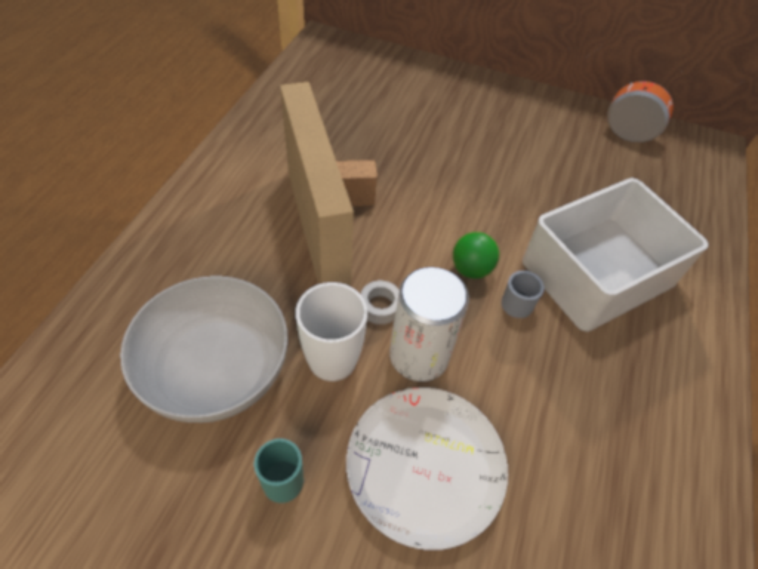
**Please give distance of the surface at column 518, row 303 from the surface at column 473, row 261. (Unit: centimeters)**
7.0 cm

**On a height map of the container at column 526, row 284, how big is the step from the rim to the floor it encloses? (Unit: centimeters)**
3.6 cm

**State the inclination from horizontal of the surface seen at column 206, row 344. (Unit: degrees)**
0 deg

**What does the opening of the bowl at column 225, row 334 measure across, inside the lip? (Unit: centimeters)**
15.6 cm

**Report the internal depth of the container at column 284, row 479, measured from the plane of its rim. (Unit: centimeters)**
5.4 cm

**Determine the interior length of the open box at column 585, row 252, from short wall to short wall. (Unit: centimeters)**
15.2 cm

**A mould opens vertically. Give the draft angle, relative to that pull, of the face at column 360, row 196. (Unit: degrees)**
0 deg

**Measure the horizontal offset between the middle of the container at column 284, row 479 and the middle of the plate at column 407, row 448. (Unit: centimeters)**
13.8 cm

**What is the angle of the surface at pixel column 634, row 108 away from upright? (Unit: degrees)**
0 deg

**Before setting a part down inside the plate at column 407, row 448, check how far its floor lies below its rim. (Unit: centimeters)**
1.4 cm

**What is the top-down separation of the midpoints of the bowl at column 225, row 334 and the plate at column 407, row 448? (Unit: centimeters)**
24.4 cm

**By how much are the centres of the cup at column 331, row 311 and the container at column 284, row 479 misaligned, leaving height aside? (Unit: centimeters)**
13.9 cm

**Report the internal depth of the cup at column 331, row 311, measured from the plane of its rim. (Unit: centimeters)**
8.8 cm

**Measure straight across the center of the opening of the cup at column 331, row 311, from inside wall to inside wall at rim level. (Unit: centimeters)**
6.3 cm

